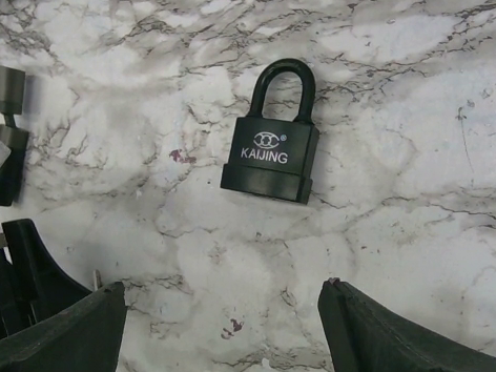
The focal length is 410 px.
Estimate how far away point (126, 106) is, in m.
0.336
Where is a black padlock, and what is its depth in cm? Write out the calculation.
Location: (271, 157)
Opposite edges: (263, 195), (289, 59)
Size in the image = √((289 − 263)² + (195 − 59)²) = 138 px
Actual size ≈ 8.8 cm
Distance = focal length × actual size / size in the image = 410 × 8.8 / 138 = 26.1 cm
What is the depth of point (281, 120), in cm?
27.5
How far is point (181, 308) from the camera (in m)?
0.322
